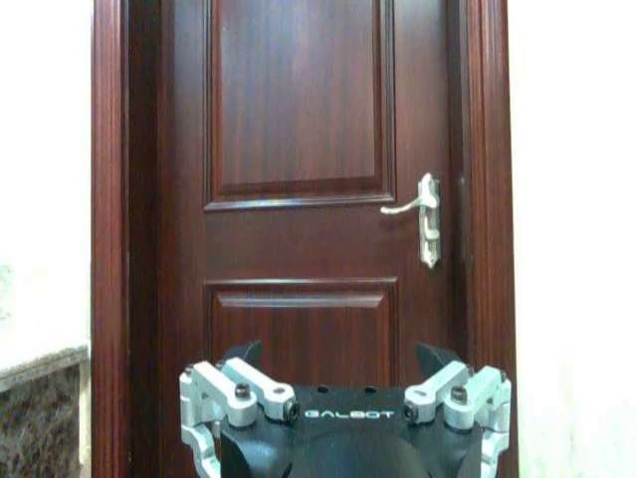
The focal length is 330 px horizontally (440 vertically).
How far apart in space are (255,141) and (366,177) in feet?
0.853

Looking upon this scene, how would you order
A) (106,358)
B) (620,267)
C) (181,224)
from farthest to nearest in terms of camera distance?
1. (181,224)
2. (106,358)
3. (620,267)

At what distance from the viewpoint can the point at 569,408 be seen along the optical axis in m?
0.547

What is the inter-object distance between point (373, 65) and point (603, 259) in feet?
1.656

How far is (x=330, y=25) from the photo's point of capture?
71.9 centimetres

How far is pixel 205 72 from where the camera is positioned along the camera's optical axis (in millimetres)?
754

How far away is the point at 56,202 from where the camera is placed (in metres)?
0.688

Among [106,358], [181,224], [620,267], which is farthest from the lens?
[181,224]

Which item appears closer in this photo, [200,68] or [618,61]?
[618,61]

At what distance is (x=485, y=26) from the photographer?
0.571 meters

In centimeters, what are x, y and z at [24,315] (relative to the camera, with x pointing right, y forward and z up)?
(-62.9, 67.2, -11.1)

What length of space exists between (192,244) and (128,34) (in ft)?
1.176

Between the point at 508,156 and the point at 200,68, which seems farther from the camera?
the point at 200,68

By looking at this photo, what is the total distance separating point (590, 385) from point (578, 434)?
6.5 cm

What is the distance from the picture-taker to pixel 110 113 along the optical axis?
2.164 feet

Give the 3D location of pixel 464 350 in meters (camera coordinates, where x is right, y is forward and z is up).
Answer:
(0.258, 0.597, -0.146)

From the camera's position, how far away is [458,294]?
2.058 feet

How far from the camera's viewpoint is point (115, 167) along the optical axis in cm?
65.3

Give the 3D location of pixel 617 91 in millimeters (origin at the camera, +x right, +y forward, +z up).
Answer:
(498, 550, 196)

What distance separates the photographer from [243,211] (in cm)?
73.4

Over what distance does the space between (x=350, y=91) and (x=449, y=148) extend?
0.229 metres

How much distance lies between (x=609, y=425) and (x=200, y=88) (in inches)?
36.92

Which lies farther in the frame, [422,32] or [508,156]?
[422,32]
